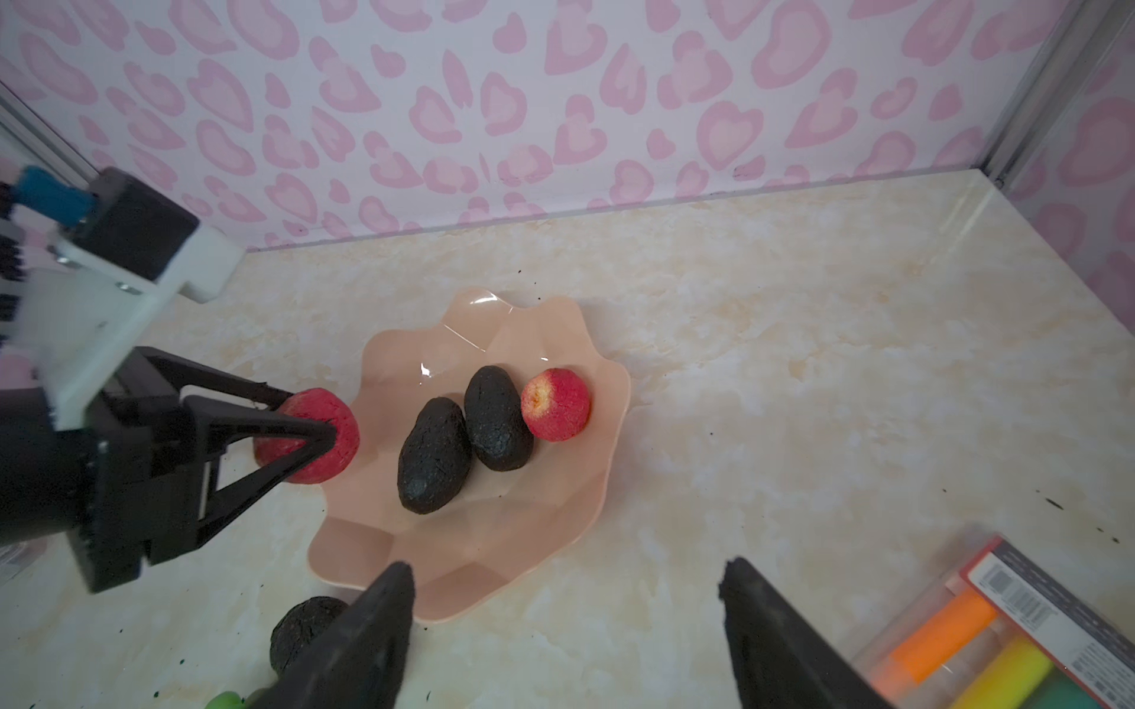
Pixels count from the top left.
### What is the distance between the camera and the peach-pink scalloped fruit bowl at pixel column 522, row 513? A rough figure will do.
30cm

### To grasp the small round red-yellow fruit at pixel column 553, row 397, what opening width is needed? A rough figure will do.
5cm

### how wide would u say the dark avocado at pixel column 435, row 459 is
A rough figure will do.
5cm

